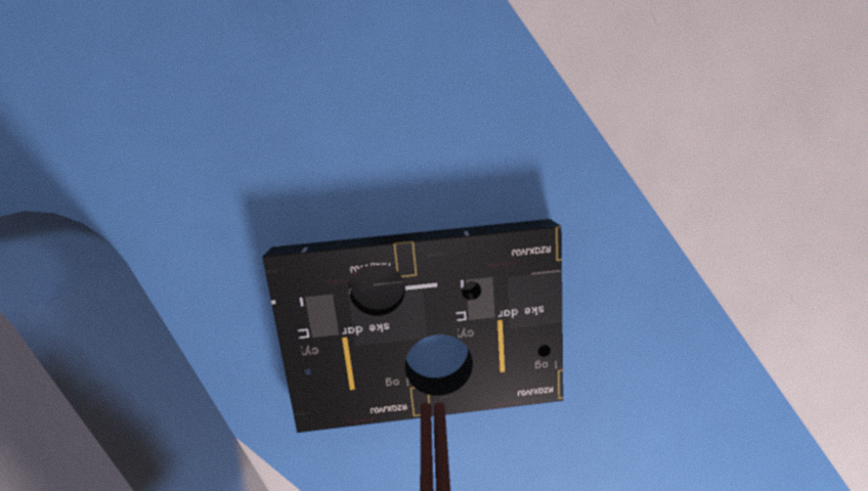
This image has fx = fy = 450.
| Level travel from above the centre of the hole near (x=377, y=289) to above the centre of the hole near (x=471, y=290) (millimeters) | 40 mm |
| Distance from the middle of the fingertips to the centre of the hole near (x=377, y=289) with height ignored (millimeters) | 25 mm |
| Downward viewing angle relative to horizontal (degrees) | 74° |
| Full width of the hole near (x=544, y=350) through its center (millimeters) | 6 mm |
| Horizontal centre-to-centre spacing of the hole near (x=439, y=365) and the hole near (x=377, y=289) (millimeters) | 46 mm |
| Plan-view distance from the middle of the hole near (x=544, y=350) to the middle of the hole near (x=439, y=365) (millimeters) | 48 mm |
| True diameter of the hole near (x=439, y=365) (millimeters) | 31 mm |
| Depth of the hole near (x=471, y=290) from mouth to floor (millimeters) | 13 mm |
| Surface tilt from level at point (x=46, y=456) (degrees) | 0° |
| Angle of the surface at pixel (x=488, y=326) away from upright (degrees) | 90° |
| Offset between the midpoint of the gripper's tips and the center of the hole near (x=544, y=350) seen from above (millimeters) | 58 mm |
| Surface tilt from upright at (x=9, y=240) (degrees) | 0° |
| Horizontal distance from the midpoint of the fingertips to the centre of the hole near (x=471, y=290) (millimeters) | 26 mm |
